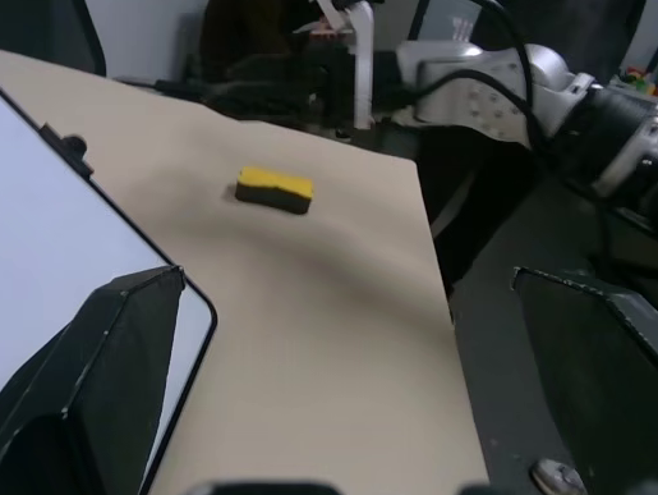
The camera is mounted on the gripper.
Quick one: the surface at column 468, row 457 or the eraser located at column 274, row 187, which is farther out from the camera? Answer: The eraser located at column 274, row 187.
